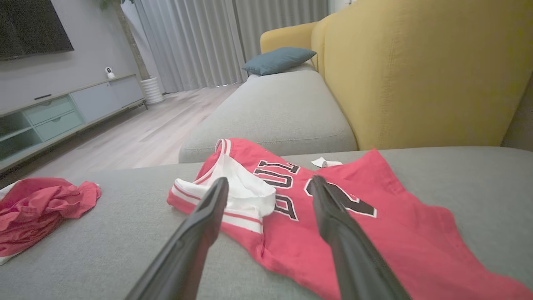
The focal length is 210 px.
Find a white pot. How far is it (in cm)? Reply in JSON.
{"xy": [150, 86], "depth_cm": 304.5}
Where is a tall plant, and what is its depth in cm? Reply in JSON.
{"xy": [123, 19], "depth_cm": 275.0}
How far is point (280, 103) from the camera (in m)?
0.763
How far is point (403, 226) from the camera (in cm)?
20.4
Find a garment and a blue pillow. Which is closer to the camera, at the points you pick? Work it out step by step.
Garment: at (434, 244), depth ≈ 19.1 cm
Blue pillow: at (276, 61), depth ≈ 152.2 cm
Comparison: 19.1 < 152.2
Closer to the camera: garment
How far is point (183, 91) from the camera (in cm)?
379.8
